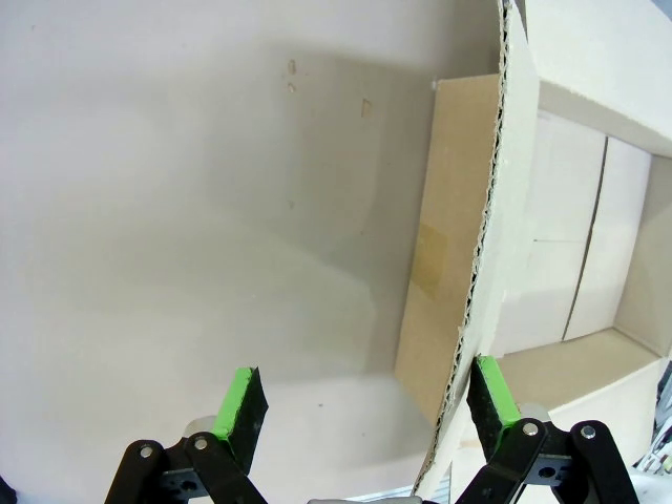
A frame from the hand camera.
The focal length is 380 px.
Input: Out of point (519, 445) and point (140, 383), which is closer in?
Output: point (519, 445)
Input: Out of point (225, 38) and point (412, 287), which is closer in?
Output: point (225, 38)
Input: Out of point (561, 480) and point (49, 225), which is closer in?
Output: point (561, 480)
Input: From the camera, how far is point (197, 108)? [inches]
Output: 8.4
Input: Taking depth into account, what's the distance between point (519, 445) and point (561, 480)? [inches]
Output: 0.9
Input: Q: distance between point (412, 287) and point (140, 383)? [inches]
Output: 9.2
